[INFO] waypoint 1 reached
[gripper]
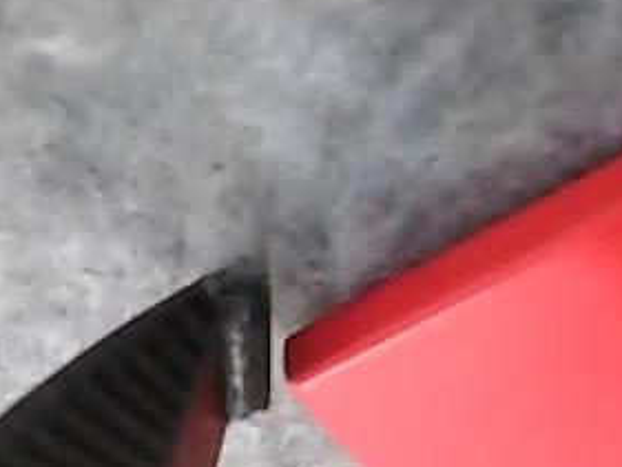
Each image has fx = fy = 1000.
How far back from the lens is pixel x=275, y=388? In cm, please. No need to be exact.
14 cm from the camera.
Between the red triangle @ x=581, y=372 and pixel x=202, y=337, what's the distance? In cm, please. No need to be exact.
Just about 4 cm.
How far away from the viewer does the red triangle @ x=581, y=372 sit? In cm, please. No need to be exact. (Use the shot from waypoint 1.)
Around 12 cm.
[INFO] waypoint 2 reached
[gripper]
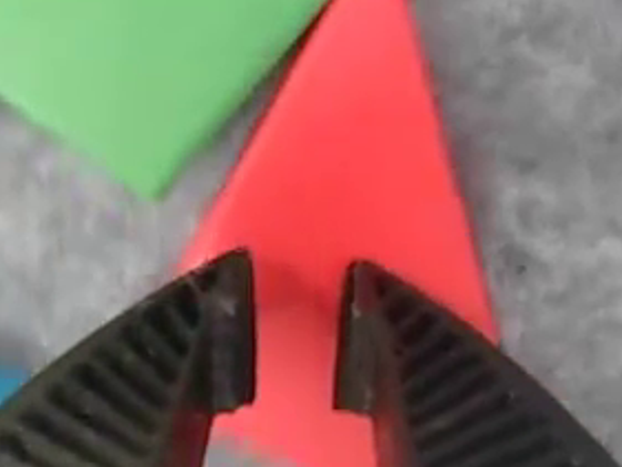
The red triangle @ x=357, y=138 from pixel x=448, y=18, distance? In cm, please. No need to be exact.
~2 cm
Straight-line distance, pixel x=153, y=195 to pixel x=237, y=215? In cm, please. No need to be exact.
Approximately 1 cm.
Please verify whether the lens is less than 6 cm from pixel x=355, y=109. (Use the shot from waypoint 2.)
no
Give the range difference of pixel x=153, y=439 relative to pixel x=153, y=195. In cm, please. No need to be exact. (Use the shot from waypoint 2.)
-3 cm, approximately.
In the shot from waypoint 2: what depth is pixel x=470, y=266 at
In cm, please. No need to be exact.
About 13 cm from the camera.
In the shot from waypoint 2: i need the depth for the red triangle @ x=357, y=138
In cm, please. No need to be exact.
The red triangle @ x=357, y=138 sits about 12 cm away.
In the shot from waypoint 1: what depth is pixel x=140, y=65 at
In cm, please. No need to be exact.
Somewhere near 10 cm.
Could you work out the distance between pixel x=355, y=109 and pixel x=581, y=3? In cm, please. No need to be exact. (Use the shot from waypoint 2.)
Approximately 3 cm.
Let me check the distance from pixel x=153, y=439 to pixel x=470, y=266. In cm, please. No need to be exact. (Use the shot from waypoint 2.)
They're about 5 cm apart.
